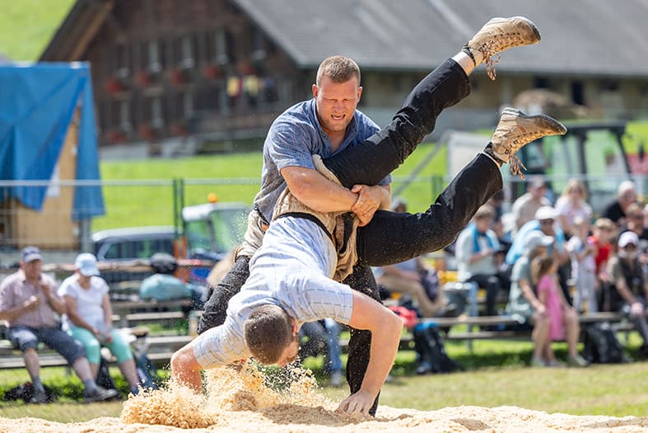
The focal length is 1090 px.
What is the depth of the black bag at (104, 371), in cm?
1063.7
